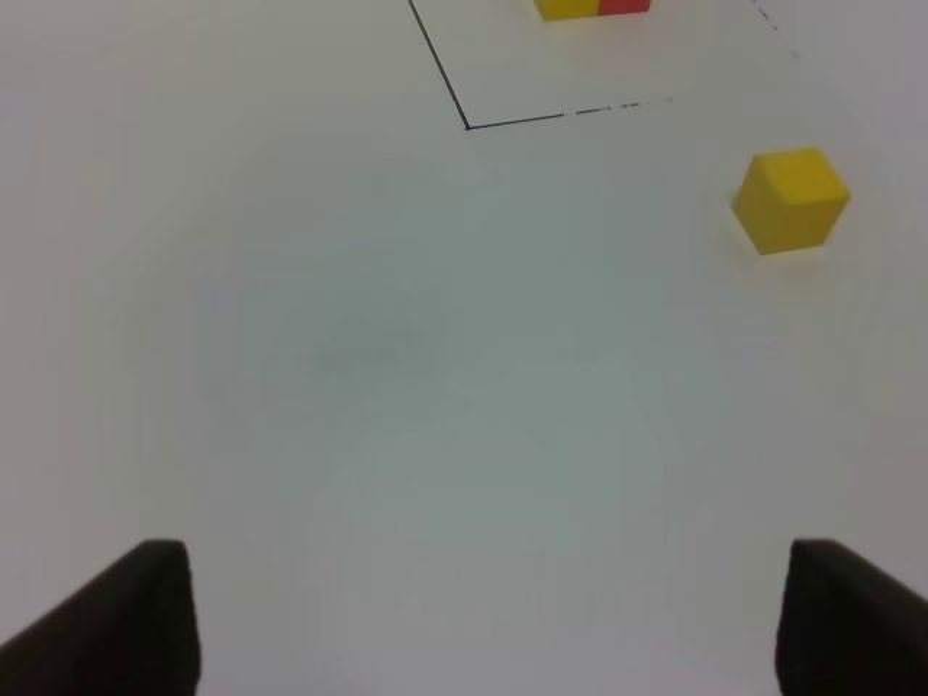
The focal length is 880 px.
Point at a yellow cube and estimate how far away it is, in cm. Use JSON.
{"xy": [790, 200], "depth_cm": 41.6}
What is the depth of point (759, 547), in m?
0.352
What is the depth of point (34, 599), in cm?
32.1
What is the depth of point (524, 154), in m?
0.475
